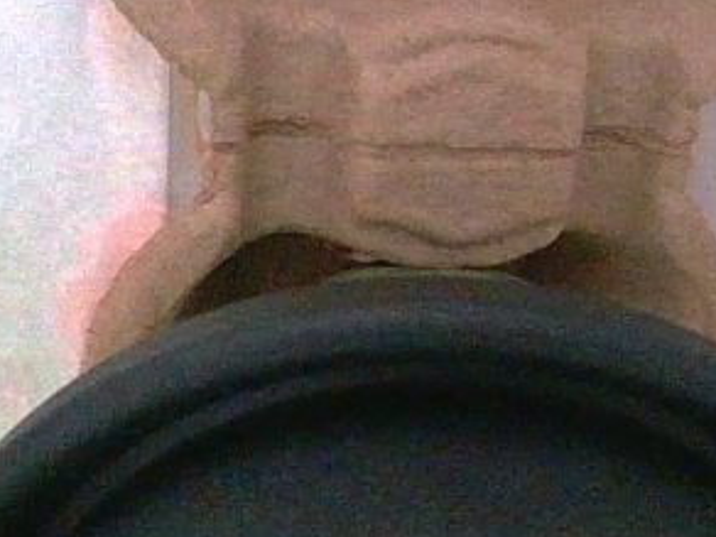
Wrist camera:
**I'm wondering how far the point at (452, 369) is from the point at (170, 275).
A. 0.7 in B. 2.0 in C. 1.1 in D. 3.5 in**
B

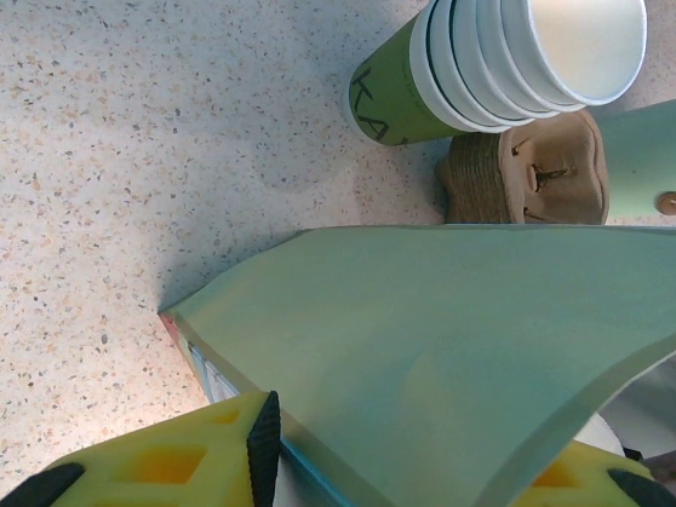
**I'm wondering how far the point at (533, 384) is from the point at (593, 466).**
0.7 in

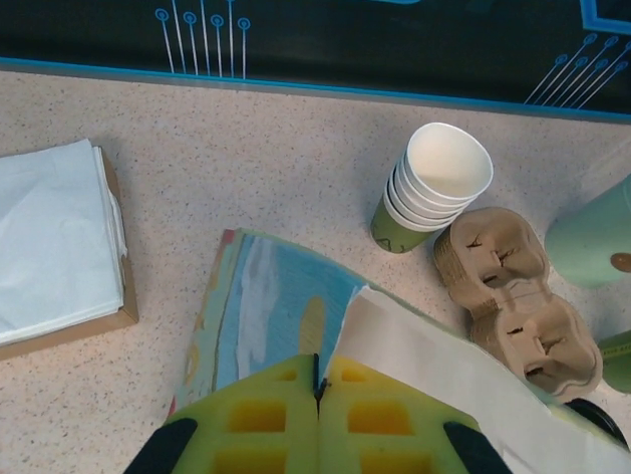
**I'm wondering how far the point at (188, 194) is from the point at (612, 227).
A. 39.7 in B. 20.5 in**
B

